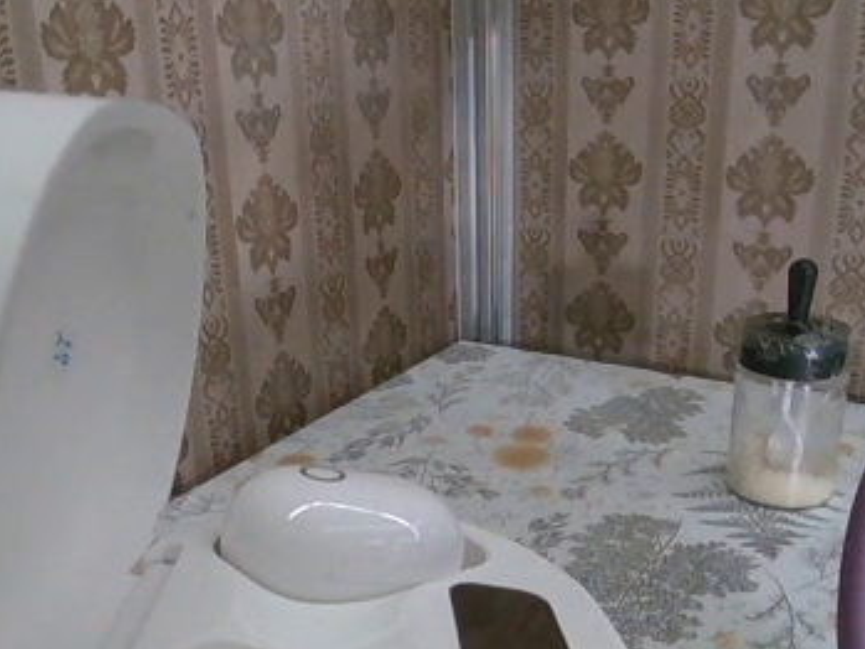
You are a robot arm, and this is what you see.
between the earbud and the jar, the smaller one irl is the earbud.
direction to move the earbud to reach the jar, left or right: right
toward the earbud, the camera-relative depth direction for the jar: closer
